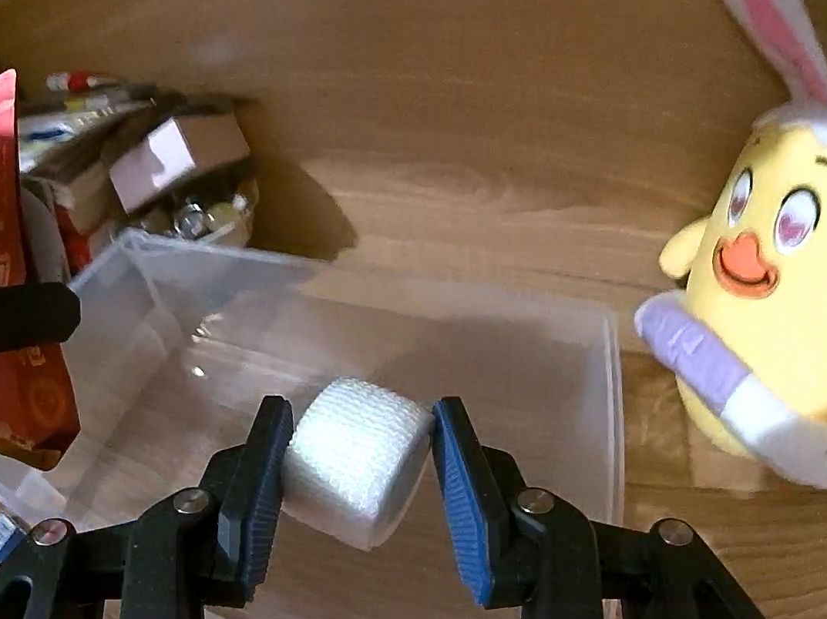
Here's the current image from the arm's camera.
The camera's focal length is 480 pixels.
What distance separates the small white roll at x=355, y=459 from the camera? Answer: About 9.7 cm.
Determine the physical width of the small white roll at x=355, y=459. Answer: I'd say 3.1 cm.
